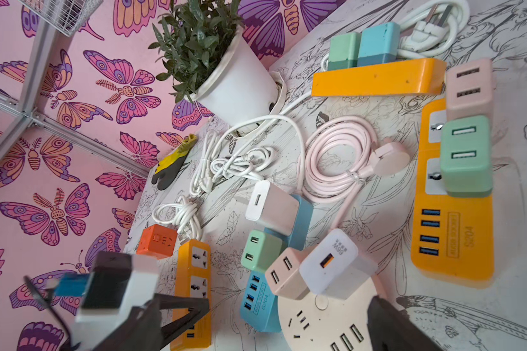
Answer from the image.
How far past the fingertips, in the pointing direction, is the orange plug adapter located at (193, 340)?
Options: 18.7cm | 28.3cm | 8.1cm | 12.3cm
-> 12.3cm
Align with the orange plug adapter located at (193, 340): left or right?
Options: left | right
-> left
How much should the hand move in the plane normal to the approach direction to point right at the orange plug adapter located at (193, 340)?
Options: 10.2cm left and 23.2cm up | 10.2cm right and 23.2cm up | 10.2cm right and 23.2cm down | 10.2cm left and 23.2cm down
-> 10.2cm left and 23.2cm down
